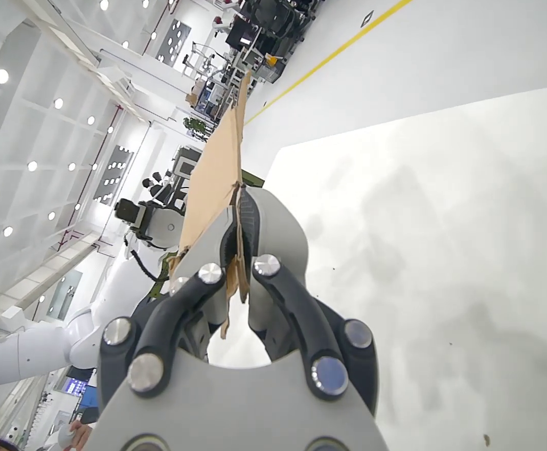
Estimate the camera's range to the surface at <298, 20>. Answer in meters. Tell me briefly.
Close to 2.56 meters.
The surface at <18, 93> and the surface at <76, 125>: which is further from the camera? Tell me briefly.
The surface at <76, 125> sits farther back.
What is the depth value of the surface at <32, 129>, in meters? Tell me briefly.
It's about 3.69 meters away.
